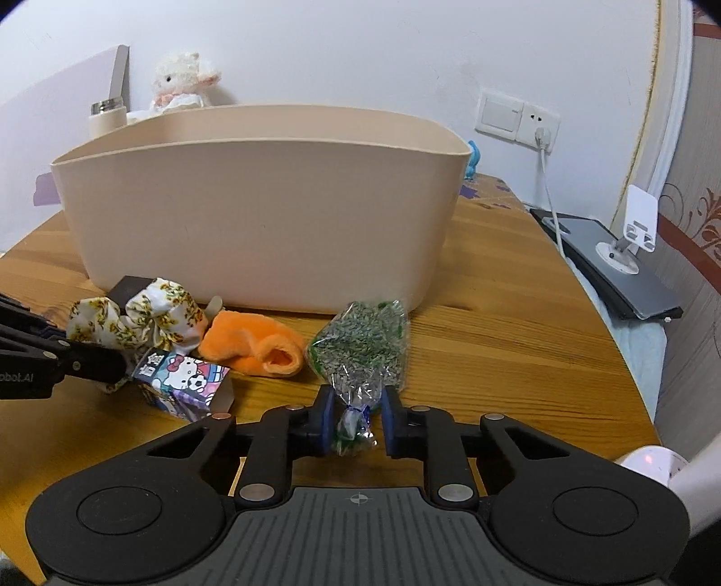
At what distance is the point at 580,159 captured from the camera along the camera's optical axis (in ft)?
1.799

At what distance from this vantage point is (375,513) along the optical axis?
2.07 inches

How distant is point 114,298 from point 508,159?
685mm

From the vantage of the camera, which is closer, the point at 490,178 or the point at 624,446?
the point at 624,446

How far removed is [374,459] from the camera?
148mm

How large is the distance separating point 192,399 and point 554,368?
226 mm

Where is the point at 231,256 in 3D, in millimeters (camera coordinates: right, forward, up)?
(-74, 180, 34)

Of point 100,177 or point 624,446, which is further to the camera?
point 624,446

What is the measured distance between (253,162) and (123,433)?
154 millimetres

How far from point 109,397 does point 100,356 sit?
3.4 centimetres

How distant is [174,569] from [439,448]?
6.3 cm

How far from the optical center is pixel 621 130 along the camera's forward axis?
1.572ft

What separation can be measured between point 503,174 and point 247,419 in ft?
2.175

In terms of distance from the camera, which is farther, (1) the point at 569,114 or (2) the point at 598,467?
(1) the point at 569,114

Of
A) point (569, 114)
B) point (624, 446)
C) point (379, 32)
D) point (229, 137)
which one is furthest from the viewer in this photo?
point (569, 114)

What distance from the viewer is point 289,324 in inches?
8.40

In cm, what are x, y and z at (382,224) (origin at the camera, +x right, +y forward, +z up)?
(1.1, 16.9, 4.7)

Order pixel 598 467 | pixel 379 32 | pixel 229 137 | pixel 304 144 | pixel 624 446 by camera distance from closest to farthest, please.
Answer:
1. pixel 598 467
2. pixel 304 144
3. pixel 624 446
4. pixel 229 137
5. pixel 379 32

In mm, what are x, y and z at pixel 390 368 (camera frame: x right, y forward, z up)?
(13, 151, -24)

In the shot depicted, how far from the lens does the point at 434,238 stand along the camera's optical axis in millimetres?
183

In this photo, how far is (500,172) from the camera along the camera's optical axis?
1.977 ft

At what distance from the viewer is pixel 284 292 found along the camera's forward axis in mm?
200

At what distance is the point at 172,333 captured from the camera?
16.2 cm
